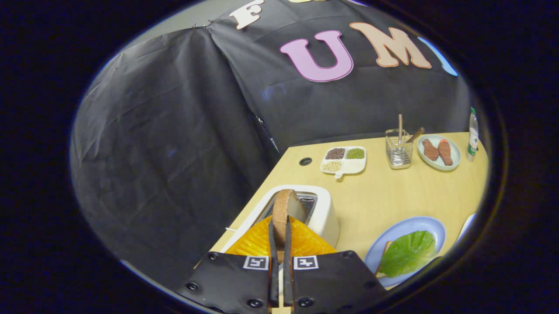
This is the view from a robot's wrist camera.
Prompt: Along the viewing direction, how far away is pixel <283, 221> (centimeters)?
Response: 12.1 cm.

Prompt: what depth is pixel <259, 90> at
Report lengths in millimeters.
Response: 711 mm.

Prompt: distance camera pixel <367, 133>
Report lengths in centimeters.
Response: 65.9 cm.

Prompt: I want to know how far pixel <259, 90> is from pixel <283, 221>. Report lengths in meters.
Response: 0.808 m.

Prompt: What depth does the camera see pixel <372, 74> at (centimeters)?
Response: 43.9 cm.

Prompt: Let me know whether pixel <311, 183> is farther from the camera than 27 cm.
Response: Yes.

